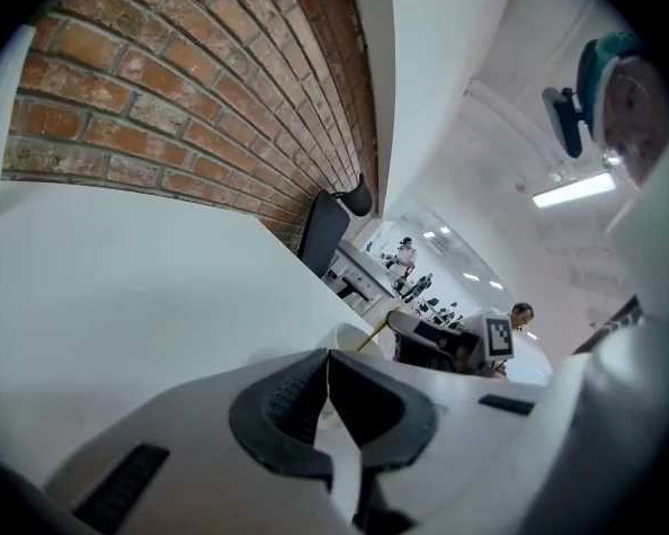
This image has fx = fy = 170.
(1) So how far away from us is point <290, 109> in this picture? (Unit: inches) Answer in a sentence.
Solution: Looking through the camera, point <290, 109> is about 14.9 in away.
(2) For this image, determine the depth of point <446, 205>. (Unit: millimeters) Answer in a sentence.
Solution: Measured from the camera, point <446, 205> is 2680 mm away.
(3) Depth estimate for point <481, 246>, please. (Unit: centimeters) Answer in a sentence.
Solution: Measured from the camera, point <481, 246> is 258.4 cm away.
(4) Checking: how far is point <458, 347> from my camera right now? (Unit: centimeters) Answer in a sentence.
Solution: The distance from the camera to point <458, 347> is 19.3 cm.
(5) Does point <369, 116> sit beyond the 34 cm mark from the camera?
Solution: Yes.
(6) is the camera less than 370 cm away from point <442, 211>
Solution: Yes.
